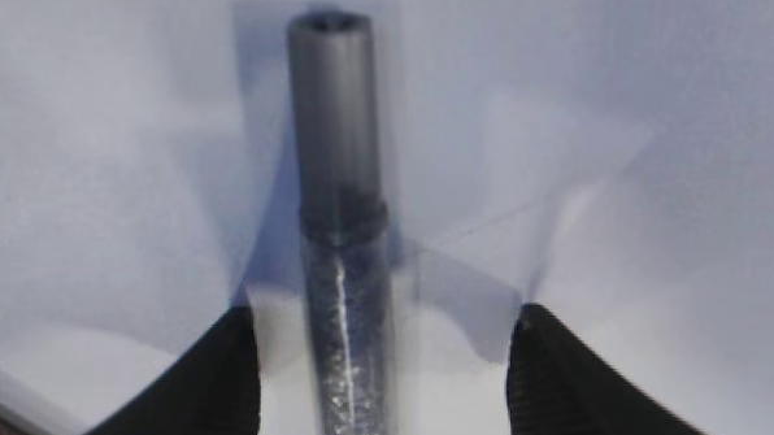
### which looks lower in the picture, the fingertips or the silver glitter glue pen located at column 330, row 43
The fingertips

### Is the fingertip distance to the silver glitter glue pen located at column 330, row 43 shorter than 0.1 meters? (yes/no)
Yes

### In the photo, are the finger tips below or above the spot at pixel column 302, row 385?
Above

